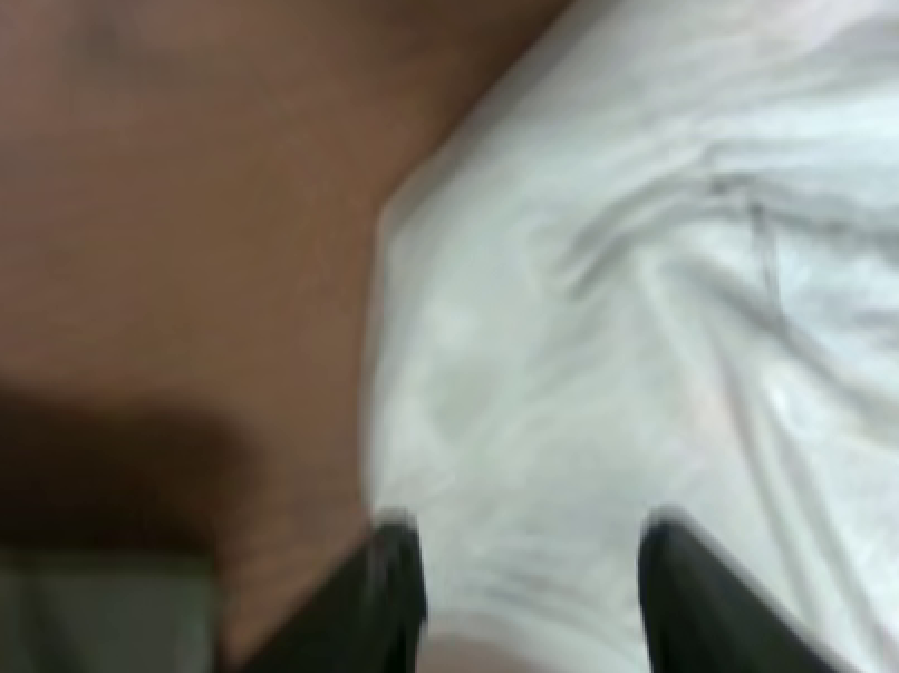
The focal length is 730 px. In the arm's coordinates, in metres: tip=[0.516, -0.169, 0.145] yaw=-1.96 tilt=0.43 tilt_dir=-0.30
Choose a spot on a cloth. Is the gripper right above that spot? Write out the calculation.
Cloth: pixel (810, 275)
Going straight down, the gripper lands at: (545, 379)
Error right in the picture ≈ 0.087 m
Error up in the picture ≈ 0.036 m
Picture right, in the arm's axes = (cos(yaw), sin(yaw)) = (cos(-1.96), sin(-1.96)) = (-0.379, -0.925)
Picture up, in the arm's axes = (-sin(yaw), cos(yaw)) = (0.925, -0.379)
Move = error right · picture right + error up · picture up = 0.087 · (-0.379, -0.925) + 0.036 · (0.925, -0.379) = (0.000, -0.094) m
New position = tip + move = (0.516, -0.169) + (0.000, -0.094) = (0.516, -0.263) m
Distance to move = √(0.000² + (-0.094)²) = 0.094 m
Lined up (within 0.02 m)? 0.094 ≥ 0.02, so no
